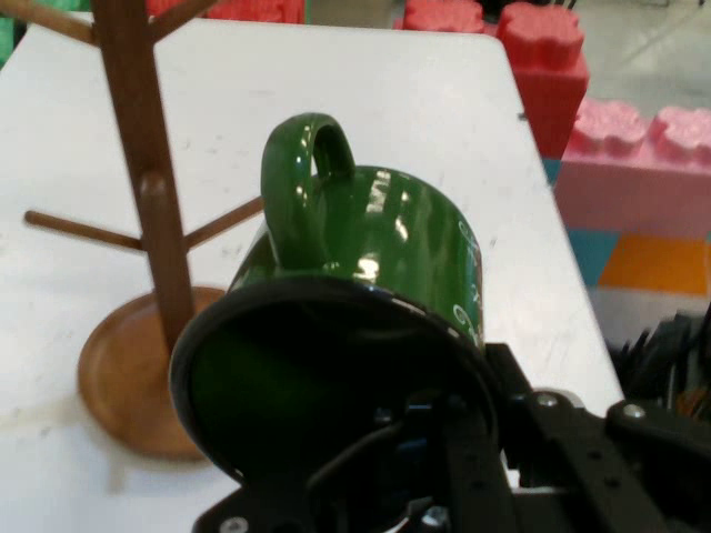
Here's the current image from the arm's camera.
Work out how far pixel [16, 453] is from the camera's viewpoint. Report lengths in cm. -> 45.0
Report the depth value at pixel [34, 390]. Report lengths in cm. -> 48.5
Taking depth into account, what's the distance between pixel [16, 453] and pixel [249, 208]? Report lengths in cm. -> 23.8
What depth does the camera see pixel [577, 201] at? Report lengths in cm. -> 120.6
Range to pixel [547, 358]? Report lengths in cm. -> 53.0
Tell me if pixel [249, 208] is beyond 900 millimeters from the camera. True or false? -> False
